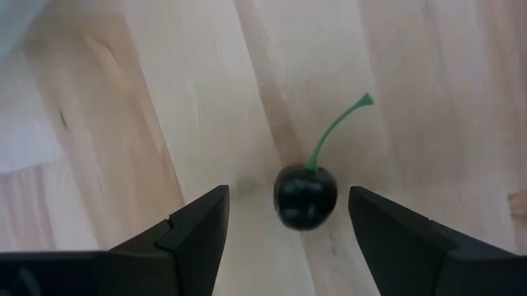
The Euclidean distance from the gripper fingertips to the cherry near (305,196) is 1cm.
